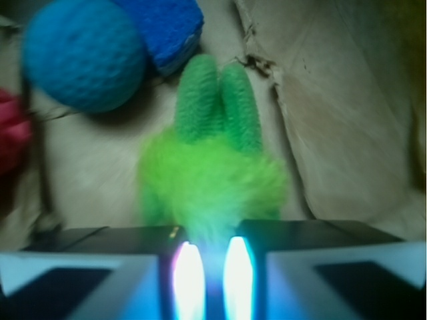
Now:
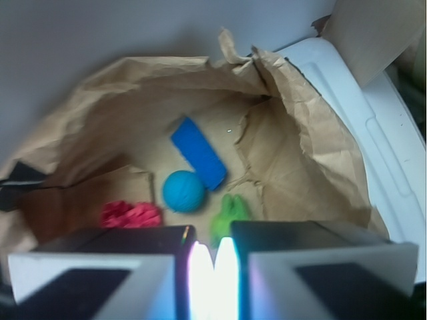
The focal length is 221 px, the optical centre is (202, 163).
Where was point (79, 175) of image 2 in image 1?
out of view
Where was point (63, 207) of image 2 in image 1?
out of view
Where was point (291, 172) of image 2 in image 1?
[336, 59]
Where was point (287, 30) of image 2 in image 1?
out of view
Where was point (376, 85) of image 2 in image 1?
out of view
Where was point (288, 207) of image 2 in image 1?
[335, 123]
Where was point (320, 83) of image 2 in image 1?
out of view
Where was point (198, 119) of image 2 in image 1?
out of view
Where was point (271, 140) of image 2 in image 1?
out of view
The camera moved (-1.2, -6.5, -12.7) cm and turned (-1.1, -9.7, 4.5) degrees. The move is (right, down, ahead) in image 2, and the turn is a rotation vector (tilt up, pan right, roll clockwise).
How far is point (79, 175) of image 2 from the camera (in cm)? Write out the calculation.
Same point in image 1: out of view, so can't triangulate
Depth ≈ 23.4 cm
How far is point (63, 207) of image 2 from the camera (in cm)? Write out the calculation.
Same point in image 1: out of view, so can't triangulate
Depth ≈ 22.4 cm
